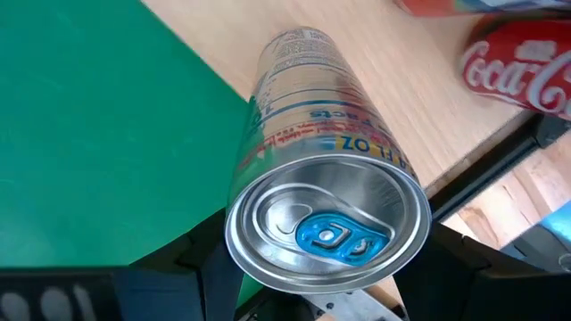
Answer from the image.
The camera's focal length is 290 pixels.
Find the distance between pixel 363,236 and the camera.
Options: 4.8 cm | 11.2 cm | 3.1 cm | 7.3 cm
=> 7.3 cm
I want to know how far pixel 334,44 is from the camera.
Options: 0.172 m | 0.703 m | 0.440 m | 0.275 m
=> 0.172 m
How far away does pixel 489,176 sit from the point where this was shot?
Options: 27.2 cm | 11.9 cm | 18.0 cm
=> 27.2 cm
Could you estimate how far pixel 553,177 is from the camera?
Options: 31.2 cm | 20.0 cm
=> 31.2 cm
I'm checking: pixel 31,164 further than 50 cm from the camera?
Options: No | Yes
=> No
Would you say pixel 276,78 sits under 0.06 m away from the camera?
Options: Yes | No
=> No
